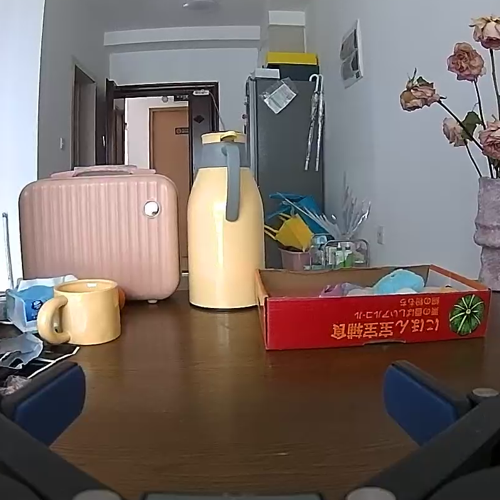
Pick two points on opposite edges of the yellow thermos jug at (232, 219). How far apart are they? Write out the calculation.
Real size ≈ 13.3 cm
Opposite edges: (187, 220), (263, 219)
Apparent size = √((263 − 187)² + (220 − 219)²) = 76 px
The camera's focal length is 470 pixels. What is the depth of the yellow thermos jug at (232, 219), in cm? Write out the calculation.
Distance from the camera = focal length × real size / apparent size = 470 × 13.3 / 76 = 82.2 cm
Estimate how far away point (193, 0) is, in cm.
385.4
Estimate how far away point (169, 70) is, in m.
4.890
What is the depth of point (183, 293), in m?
0.946
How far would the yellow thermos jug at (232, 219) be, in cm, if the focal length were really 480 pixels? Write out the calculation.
Distance from the camera = focal length × real size / apparent size = 480 × 13.3 / 76 = 84.0 cm
